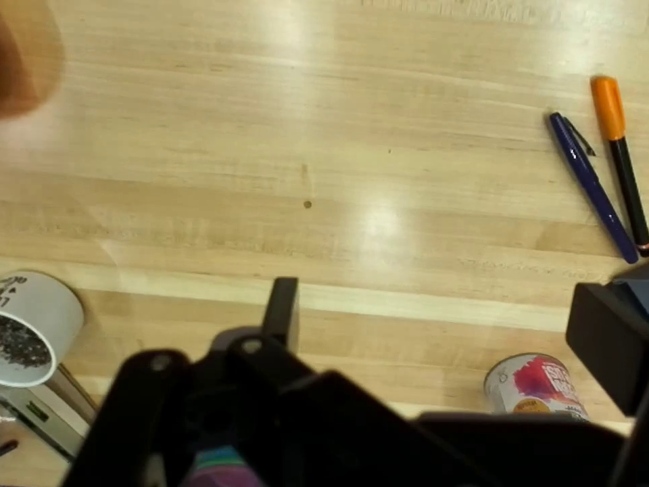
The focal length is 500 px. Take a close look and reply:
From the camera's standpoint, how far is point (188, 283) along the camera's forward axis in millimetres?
413

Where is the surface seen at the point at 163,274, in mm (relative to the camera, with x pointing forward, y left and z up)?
(409, 130, -25)

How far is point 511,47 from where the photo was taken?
0.299 meters

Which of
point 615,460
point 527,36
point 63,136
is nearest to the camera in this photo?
point 615,460

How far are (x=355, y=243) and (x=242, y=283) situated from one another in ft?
0.330

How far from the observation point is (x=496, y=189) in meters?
0.349

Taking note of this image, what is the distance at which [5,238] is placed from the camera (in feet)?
1.317

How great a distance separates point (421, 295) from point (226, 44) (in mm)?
236

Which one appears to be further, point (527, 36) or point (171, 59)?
point (171, 59)

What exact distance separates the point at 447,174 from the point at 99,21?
24.3cm

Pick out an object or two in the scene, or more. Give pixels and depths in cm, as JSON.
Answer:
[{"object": "white cylindrical can", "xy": [530, 385], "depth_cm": 39.9}]

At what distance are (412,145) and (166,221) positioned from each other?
7.57 inches

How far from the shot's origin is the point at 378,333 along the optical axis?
427 mm

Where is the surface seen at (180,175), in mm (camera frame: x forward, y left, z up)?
(361, 103, 49)

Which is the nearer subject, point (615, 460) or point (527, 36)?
point (615, 460)

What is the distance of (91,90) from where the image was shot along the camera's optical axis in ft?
1.091

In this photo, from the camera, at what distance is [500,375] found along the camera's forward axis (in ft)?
1.399

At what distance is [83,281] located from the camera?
0.420 metres
